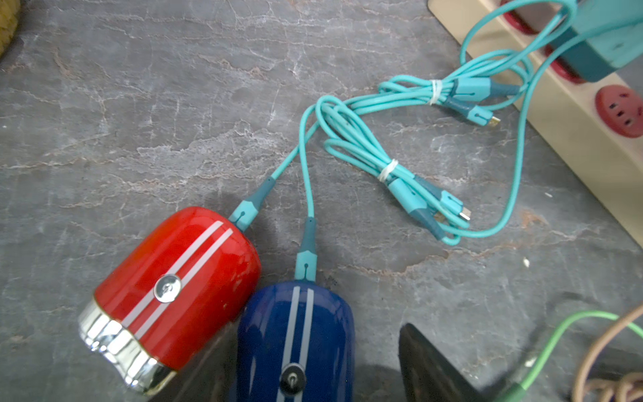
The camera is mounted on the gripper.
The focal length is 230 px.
<question>Left or right: which way does the glossy red shaver travel to reach the teal connector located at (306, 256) in this shot?</question>
<answer>Right.</answer>
<question>Relative to the gripper, is the matching teal plug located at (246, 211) positioned on the left or the right in this image?</question>
<answer>Left.</answer>
<question>Should the gripper be moved down or up in the picture so that it moves toward the glossy red shaver?</question>
<answer>Up.</answer>
<question>As seen in this image, should the gripper go down or up to line up with the teal connector?</question>
<answer>Up.</answer>
<question>Moving forward 2 centimeters, would the gripper's fingertips go farther than the teal connector? (Y/N)</question>
<answer>N.</answer>
